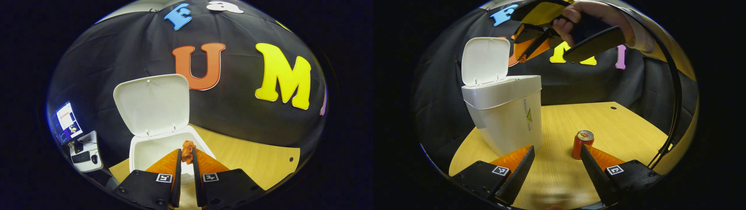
For this image, determine the depth of the spot at (558, 175). In millimeters, please. Digits only. -> 221
The red pop can seen at (579, 143) — depth (millimeters)? Digits only. -> 250
Roughly how much farther back than the white garbage bin seen at (506, 117) is the wooden desk seen at (608, 124) (millimeters)? Digits only. -> 305
